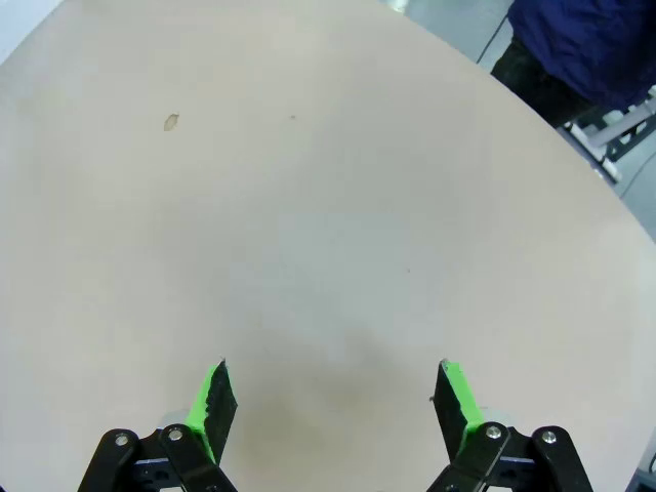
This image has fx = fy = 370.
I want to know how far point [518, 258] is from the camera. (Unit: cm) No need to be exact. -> 28cm
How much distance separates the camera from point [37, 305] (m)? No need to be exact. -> 0.22m
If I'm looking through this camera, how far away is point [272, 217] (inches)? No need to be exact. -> 10in
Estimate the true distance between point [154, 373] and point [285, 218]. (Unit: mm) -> 142mm
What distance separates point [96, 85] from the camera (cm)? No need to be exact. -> 25cm
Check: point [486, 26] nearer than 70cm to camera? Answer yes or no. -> no
